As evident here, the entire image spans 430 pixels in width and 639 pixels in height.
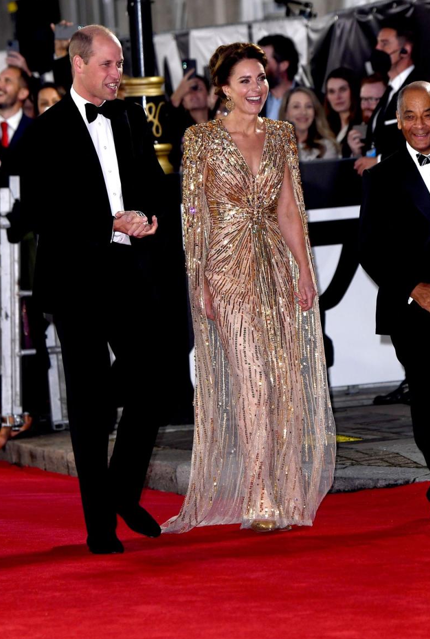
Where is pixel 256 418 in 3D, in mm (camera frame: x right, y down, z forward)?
(178, 428, 11948)

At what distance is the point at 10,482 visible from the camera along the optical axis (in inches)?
630

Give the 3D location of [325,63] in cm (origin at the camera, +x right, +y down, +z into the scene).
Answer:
(107, -246, 2657)

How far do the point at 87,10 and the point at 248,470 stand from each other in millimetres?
41691

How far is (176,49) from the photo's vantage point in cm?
3028

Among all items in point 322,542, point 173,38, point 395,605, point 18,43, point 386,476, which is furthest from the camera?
point 173,38

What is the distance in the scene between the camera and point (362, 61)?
25196 mm

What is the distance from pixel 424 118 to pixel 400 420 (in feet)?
18.2

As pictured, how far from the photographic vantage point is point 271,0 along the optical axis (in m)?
46.8

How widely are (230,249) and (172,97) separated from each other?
1366 cm

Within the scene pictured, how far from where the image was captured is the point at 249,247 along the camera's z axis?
1214cm

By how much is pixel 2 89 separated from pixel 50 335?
4.62 meters

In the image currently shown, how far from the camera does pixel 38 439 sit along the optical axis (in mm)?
18138

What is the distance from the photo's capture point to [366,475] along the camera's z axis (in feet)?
44.8

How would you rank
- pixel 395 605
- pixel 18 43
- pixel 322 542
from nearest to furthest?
1. pixel 395 605
2. pixel 322 542
3. pixel 18 43

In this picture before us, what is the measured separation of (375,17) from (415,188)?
12743 mm

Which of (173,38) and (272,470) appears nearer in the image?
(272,470)

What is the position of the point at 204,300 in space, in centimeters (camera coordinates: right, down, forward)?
(-5, -9, 1223)

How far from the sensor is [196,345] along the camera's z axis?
40.7 ft

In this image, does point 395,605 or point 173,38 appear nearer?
point 395,605

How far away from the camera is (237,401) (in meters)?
12.1

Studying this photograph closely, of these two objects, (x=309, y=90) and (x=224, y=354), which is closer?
(x=224, y=354)

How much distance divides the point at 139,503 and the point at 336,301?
614 cm
